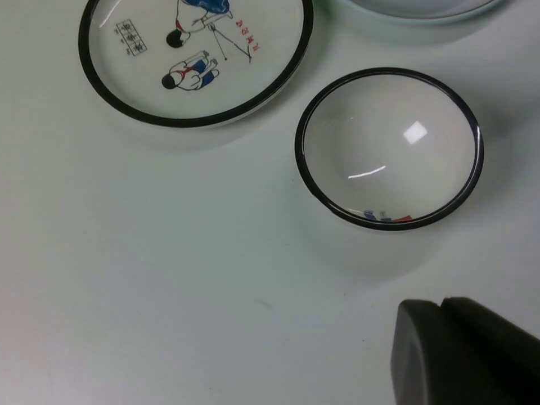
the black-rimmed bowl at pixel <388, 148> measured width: 4.6 in
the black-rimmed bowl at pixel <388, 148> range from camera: 14.3 in
